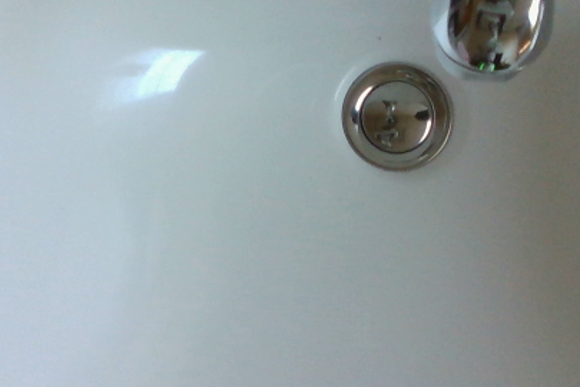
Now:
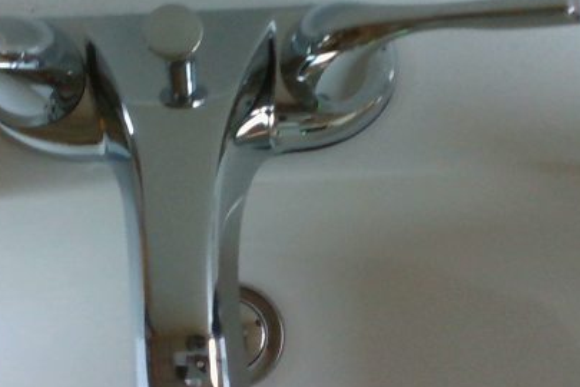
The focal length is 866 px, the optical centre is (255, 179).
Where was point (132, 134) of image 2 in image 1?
out of view
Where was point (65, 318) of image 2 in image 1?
out of view
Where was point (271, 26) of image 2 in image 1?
out of view
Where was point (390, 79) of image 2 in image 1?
out of view
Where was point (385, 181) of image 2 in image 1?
out of view
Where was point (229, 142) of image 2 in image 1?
out of view
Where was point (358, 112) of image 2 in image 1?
out of view
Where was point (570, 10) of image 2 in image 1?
out of view
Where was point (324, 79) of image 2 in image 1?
out of view
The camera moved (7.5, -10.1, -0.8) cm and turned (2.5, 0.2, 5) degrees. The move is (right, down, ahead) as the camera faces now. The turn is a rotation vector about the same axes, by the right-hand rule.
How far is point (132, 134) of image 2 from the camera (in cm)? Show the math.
Match in image 1: out of view, so can't triangulate
Estimated depth ≈ 26.0 cm
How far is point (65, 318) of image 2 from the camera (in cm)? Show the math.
Match in image 1: out of view, so can't triangulate
Estimated depth ≈ 29.8 cm
